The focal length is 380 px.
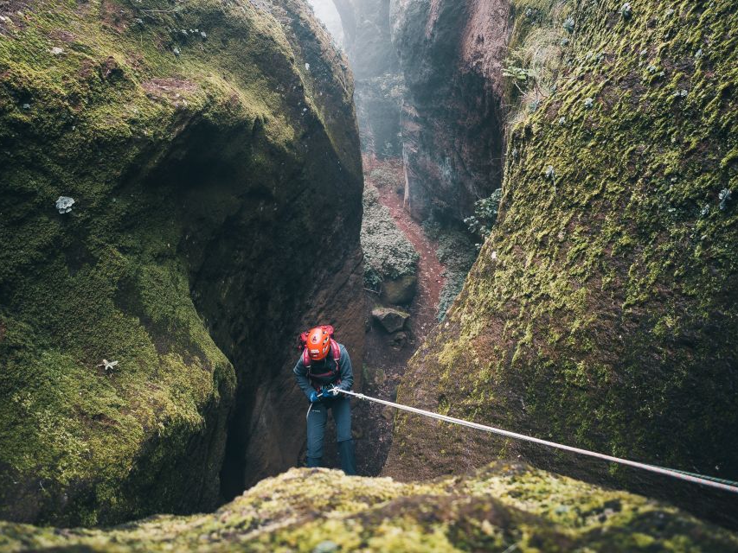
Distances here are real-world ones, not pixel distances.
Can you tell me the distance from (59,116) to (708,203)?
6.37 meters

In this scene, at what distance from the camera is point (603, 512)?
1.93 meters

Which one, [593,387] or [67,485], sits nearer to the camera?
[67,485]

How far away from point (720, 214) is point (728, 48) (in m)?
1.58

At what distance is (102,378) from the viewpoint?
12.5 ft

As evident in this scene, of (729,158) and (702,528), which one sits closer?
(702,528)

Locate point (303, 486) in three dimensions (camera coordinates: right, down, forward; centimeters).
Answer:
(-44, 142, 260)

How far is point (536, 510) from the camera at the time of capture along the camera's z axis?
83.2 inches

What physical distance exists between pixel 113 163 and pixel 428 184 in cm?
1712

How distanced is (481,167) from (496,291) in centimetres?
893

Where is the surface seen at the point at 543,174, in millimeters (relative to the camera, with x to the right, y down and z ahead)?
(2513, -1474, 5527)

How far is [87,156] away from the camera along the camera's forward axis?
13.8ft

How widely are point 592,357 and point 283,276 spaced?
682 cm

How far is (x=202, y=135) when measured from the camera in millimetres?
5872

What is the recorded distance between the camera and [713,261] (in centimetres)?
341

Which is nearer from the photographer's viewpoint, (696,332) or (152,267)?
(696,332)

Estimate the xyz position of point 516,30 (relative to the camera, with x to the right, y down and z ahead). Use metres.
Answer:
(3.41, -5.71, 8.91)

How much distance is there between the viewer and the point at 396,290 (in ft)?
53.8

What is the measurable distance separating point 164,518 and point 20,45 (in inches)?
183

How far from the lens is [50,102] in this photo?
12.8 feet

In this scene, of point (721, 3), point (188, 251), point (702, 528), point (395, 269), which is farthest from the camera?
point (395, 269)

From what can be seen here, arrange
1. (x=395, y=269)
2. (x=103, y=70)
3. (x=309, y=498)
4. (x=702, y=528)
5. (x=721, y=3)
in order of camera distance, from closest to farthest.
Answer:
(x=702, y=528) → (x=309, y=498) → (x=721, y=3) → (x=103, y=70) → (x=395, y=269)

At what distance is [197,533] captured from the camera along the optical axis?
2.14 meters
